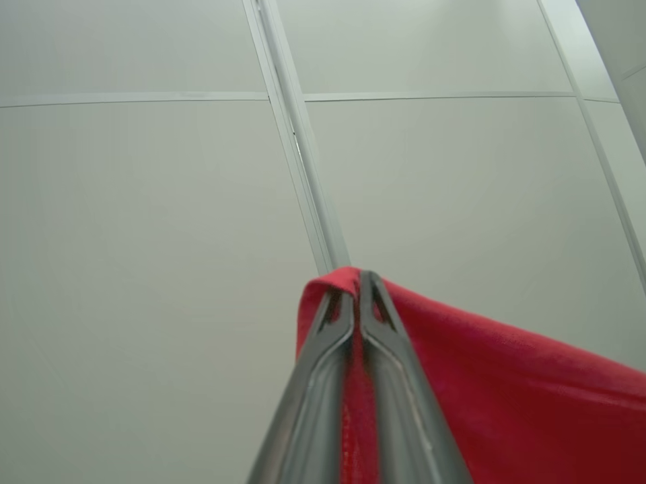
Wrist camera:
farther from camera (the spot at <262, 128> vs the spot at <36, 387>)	spot at <262, 128>
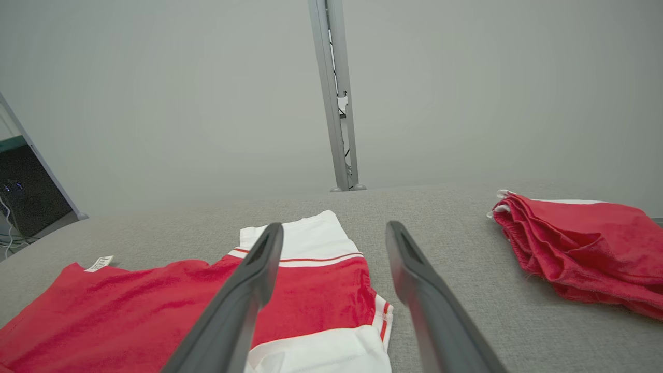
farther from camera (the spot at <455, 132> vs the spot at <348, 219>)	spot at <455, 132>
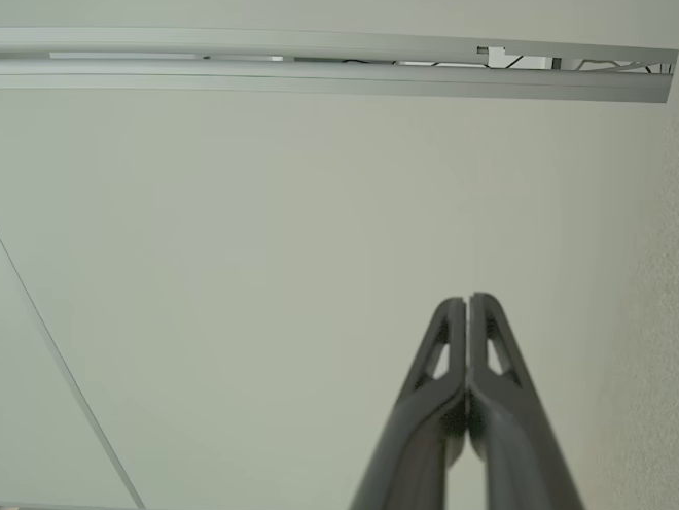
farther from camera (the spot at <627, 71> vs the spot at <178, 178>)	spot at <178, 178>
